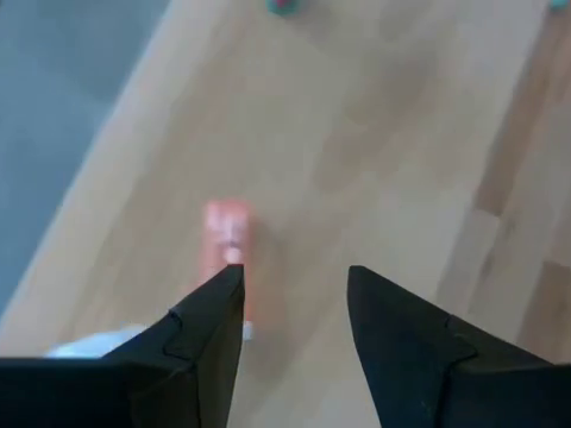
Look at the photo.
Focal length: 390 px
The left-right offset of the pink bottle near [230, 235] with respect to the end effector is 30 mm to the left.
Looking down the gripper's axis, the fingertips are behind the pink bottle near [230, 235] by 85 mm.
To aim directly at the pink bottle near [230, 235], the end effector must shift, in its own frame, down.
